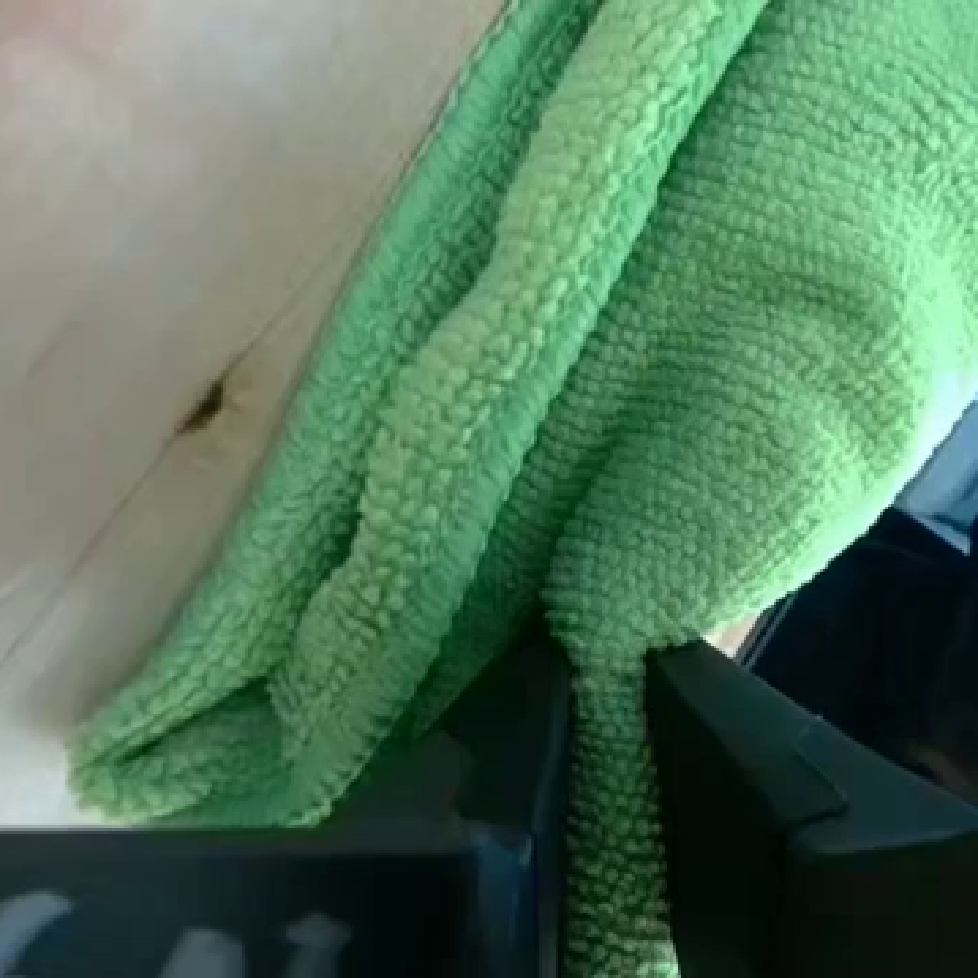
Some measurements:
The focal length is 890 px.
Move the end effector until it points at the cloth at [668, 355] — how far in each direction, sideways and vertical?
(A) 7 mm to the right, 37 mm down
(B) 7 mm to the right, 37 mm up
(B)
